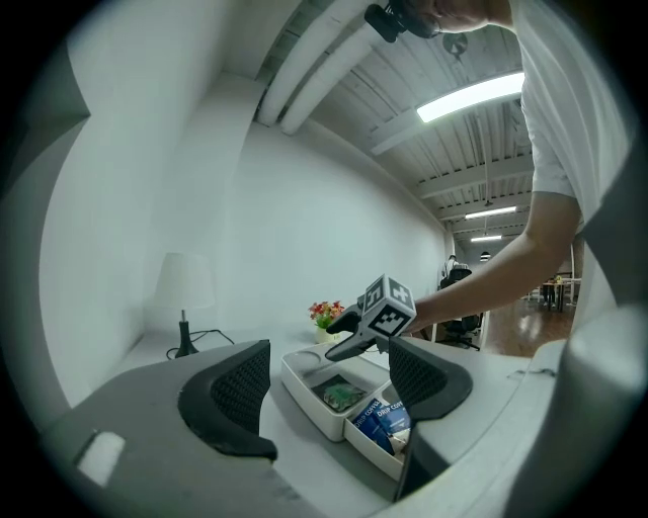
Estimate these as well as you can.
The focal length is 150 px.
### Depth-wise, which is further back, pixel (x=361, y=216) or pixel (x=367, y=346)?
Between pixel (x=361, y=216) and pixel (x=367, y=346), the more distant from the lens is pixel (x=361, y=216).

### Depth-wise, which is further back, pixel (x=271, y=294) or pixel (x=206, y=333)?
Between pixel (x=271, y=294) and pixel (x=206, y=333), the more distant from the lens is pixel (x=271, y=294).

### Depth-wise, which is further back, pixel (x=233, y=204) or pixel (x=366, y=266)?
Between pixel (x=233, y=204) and pixel (x=366, y=266), the more distant from the lens is pixel (x=366, y=266).

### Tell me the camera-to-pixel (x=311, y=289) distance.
Pixel (x=311, y=289) is at a depth of 1270 millimetres.

